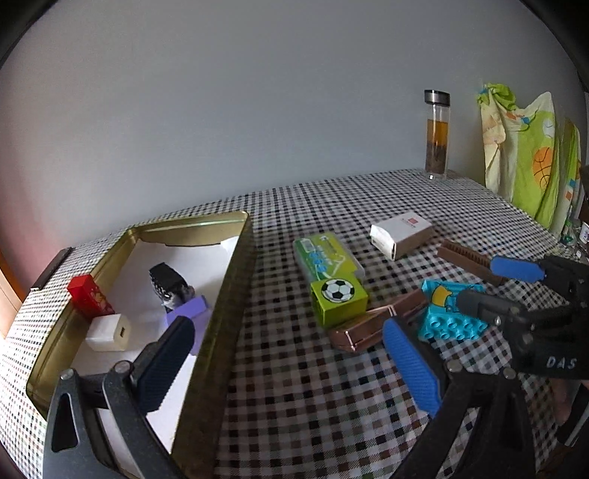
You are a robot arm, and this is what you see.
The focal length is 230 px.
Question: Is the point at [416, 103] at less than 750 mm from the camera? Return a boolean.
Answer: true

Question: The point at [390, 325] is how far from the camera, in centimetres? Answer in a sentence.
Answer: From the viewpoint of this photo, the point at [390, 325] is 9.7 cm away.

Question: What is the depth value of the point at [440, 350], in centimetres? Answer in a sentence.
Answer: The point at [440, 350] lies at roughly 14.0 cm from the camera.

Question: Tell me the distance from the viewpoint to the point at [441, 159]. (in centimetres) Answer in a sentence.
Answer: The point at [441, 159] appears at a camera distance of 42.6 cm.

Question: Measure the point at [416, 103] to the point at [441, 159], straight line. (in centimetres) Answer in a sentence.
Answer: The distance separating the point at [416, 103] and the point at [441, 159] is roughly 14.6 cm.

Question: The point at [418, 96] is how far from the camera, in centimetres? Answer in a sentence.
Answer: Looking through the camera, the point at [418, 96] is about 40.5 cm away.

